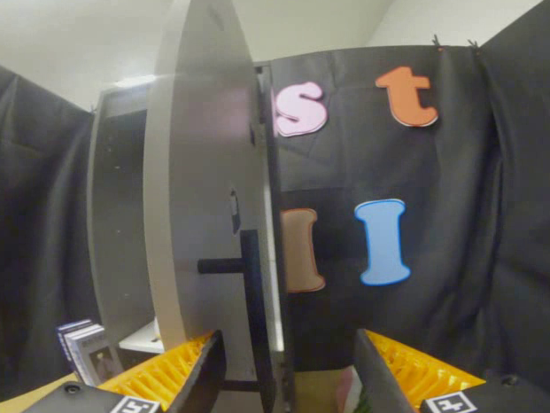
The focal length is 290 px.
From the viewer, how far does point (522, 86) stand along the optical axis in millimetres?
591

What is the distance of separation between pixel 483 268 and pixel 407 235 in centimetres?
30.1

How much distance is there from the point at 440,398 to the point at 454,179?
923 millimetres

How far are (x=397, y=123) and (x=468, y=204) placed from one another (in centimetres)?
38.8

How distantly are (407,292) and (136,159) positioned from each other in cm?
92.2

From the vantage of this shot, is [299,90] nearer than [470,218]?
No

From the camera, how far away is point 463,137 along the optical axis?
79.2cm

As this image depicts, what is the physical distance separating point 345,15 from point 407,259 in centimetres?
210.0

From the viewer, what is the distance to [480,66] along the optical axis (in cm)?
76.8

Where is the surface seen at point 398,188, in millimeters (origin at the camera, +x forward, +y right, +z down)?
(879, 396, -71)

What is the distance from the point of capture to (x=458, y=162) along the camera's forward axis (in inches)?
31.42

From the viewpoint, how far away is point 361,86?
36.89 inches

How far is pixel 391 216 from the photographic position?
87.9 centimetres

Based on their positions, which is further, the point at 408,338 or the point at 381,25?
the point at 381,25

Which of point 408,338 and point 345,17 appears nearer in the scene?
point 408,338

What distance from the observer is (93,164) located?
508 millimetres

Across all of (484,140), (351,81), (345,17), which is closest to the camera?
(484,140)

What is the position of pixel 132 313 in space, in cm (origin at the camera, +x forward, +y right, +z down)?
(58.1, -34.0, 28.0)

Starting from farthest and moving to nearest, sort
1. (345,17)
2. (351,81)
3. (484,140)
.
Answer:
(345,17) > (351,81) > (484,140)

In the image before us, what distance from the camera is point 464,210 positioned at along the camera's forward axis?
0.776 metres

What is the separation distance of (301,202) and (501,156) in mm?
724

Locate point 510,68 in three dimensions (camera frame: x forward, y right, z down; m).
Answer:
(0.619, 0.773, -0.555)

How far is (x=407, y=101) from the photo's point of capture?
0.874 metres
